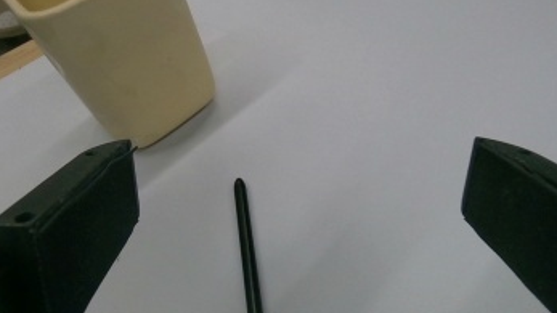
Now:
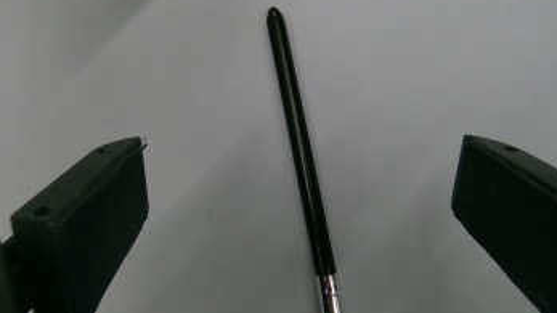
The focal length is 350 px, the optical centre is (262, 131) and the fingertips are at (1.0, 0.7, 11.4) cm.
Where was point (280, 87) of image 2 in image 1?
[238, 223]
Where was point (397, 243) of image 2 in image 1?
out of view
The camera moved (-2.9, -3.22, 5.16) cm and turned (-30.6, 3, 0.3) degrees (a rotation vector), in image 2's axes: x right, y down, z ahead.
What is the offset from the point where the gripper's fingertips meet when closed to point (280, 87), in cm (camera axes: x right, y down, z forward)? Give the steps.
Match in image 1: (238, 223)
Lens distortion: small
Corrected for the turn = (238, 223) rotated by (30.6, -3, -0.3) degrees = (219, 32)
Disparity in x = 219 - 280 = -61 px
Pixels from centre = 219 - 262 = -43 px
Depth = (focal length * move right - pixels from centre * move ahead) / disparity = (350 * (-2.9) - (-43) * 5.16) / (-61) = (-1015 - (-221.88)) / (-61) = -793.12 / (-61) = 13.0 cm
Right of the camera = (x - centre x) * depth / focal length = (280 - 262) * 13.0 / 350 = 0.7 cm
Down from the camera = (y - centre y) * depth / focal length = (87 - 131) * 13.0 / 350 = -1.6 cm
From the fingertips = (right, down, depth) - fingertips = (0.7, -1.6, 13.0) - (1.0, 0.7, 11.4) = (-0.3, -2.3, 1.6) cm
If I closed now, would that point be between the fingertips? no
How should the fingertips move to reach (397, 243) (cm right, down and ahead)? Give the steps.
Match in image 1: out of view, so can't triangulate
Depth ≈ 12.2 cm
Right of the camera = (x - centre x) * depth / focal length = (397 - 262) * 12.2 / 350 = 4.7 cm
Down from the camera = (y - centre y) * depth / focal length = (243 - 131) * 12.2 / 350 = 3.9 cm
From the fingertips = (right, down, depth) - fingertips = (4.7, 3.9, 12.2) - (1.0, 0.7, 11.4) = (3.7, 3.2, 0.8) cm
If I closed now, would that point be between the fingertips? no
